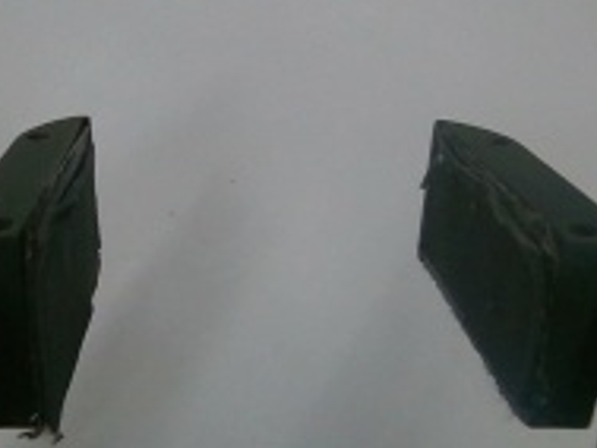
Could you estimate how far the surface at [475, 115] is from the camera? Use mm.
approximately 190 mm
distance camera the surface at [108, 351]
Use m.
approximately 0.146 m
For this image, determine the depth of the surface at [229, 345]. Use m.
approximately 0.154 m
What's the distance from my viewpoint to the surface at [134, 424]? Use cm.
approximately 14.4 cm
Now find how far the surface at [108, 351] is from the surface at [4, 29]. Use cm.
approximately 8.3 cm
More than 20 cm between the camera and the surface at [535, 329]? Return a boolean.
false
